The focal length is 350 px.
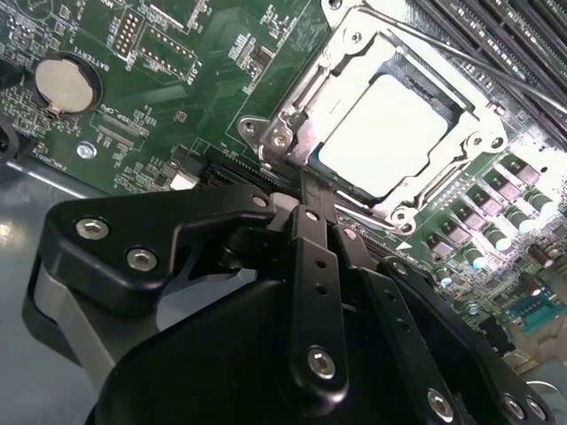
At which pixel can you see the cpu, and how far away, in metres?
(383,133), 0.144 metres

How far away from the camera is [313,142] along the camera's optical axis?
5.74 inches

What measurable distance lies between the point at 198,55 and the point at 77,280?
9.7cm

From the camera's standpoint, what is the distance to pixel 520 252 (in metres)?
0.195

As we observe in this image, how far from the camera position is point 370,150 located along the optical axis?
148mm

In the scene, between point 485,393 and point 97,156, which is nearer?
point 485,393

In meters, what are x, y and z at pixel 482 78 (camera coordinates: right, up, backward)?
(0.081, 0.054, -0.140)

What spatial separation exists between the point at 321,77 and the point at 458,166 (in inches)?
3.05

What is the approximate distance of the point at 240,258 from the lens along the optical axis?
0.109 m

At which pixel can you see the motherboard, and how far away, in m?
(178, 106), 0.142 m

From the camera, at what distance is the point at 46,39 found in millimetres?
126

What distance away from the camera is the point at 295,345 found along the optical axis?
6.4 cm

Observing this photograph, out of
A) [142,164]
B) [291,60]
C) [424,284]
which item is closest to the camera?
[424,284]

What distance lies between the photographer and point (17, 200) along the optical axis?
138 millimetres

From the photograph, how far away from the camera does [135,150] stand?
0.498ft

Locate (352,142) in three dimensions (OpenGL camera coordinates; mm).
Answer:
(29, 29, -146)

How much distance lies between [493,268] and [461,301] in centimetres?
2.9

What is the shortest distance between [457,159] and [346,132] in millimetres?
55

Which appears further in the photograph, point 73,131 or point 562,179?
point 562,179
